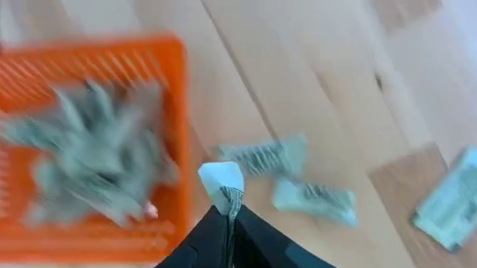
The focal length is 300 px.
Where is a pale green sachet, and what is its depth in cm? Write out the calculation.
Position in the image: (317, 200)
Edge pixels: (273, 191), (354, 208)
Size in pixels = sqrt((354 - 273)^2 + (208 - 191)^2) = 83 px
Real size ≈ 5.2 cm
Distance = focal length * real size / size in pixels = 300 * 5.2 / 83 = 18.8 cm
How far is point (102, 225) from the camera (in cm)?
19.5
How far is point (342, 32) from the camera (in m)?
0.193
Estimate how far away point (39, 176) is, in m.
0.188
